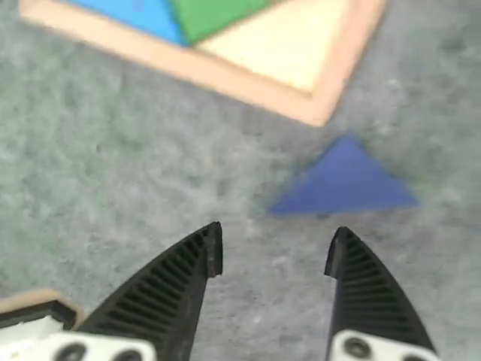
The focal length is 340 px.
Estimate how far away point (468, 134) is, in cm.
15.0
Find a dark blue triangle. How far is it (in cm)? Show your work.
Position in the image: (341, 184)
Opposite edges: (337, 138), (344, 211)
Apparent size = √((344 - 337)² + (211 - 138)²) = 73 px
Actual size ≈ 3.6 cm
Depth = focal length × actual size / apparent size = 340 × 3.6 / 73 = 16.8 cm
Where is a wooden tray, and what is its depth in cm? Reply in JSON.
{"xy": [240, 86], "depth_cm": 13.8}
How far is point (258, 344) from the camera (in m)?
0.193
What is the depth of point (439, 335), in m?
0.194
